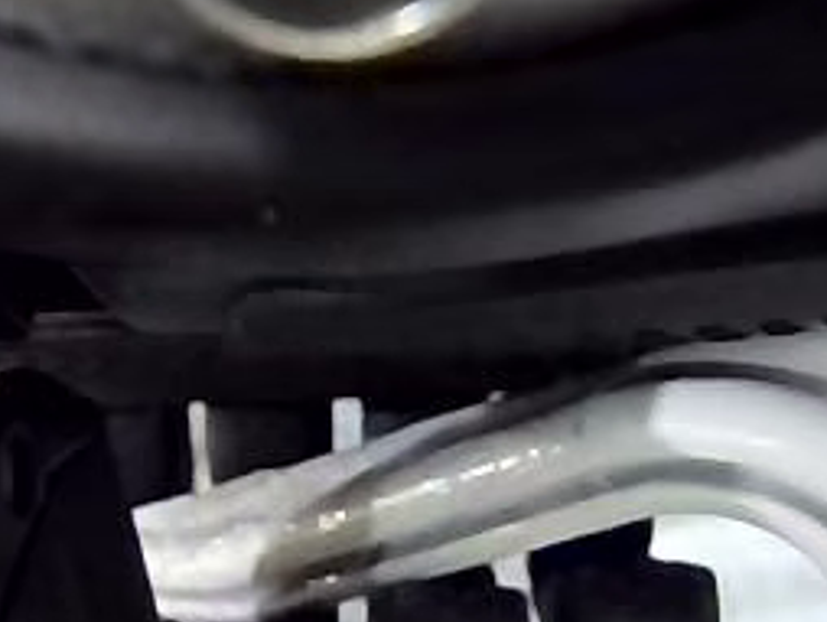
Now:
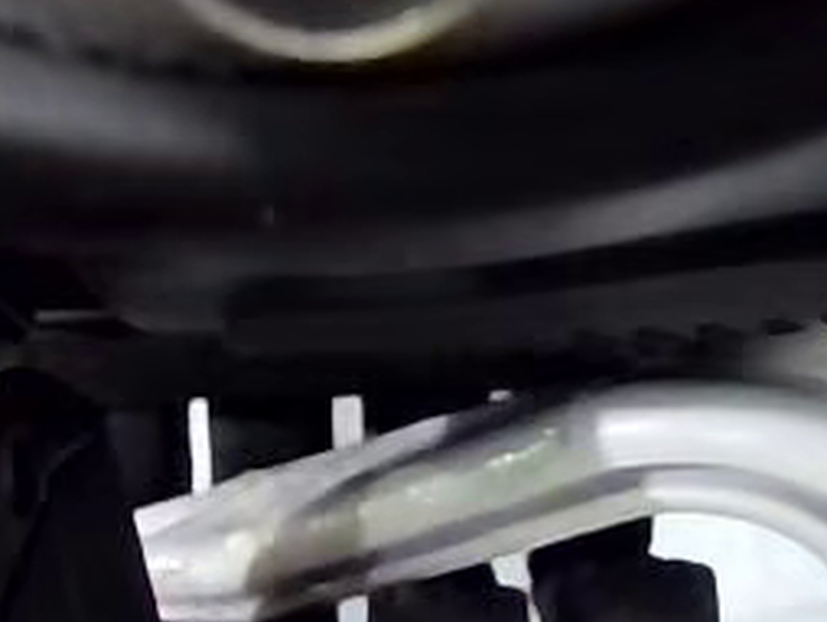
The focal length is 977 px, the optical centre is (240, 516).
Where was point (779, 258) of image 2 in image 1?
on the gripper
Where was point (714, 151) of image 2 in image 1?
on the gripper
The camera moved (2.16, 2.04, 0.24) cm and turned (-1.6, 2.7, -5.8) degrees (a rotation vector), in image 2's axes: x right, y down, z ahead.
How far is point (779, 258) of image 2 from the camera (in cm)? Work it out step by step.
Same point in image 1: it moves with the camera, so can't triangulate
Depth ≈ 6.1 cm
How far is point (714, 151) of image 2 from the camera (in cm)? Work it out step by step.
Same point in image 1: it moves with the camera, so can't triangulate
Depth ≈ 5.3 cm
